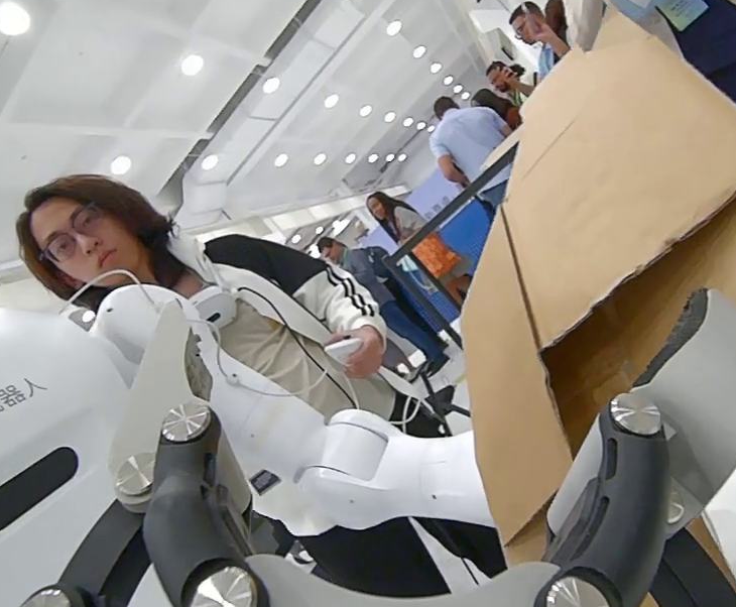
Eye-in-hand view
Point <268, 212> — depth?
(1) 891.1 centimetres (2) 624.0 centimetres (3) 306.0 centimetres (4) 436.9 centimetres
2
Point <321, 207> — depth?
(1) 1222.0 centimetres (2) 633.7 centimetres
2
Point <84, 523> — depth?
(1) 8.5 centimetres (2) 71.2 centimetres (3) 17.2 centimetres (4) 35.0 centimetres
4
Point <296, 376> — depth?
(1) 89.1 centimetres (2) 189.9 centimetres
1
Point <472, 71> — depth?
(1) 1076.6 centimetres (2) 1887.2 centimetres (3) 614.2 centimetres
3
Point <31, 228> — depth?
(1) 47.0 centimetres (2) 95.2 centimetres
2
